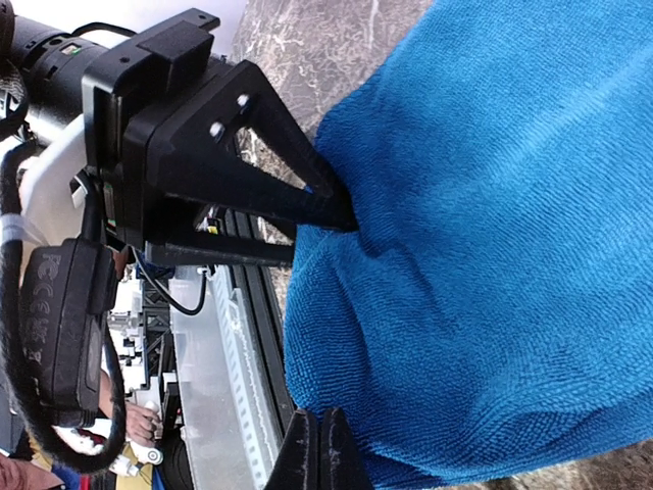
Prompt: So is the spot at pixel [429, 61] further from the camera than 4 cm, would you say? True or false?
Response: true

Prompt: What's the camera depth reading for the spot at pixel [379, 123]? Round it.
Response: 12 cm or so.

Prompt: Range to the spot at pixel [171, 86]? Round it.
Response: It's 10 cm away.

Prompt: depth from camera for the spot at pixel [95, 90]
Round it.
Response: Its depth is about 8 cm.

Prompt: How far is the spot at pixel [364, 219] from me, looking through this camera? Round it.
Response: I'd estimate 12 cm.

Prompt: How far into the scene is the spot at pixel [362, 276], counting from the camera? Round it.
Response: Close to 11 cm.

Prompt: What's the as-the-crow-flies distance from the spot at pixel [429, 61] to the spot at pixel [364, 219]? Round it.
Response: That's roughly 6 cm.

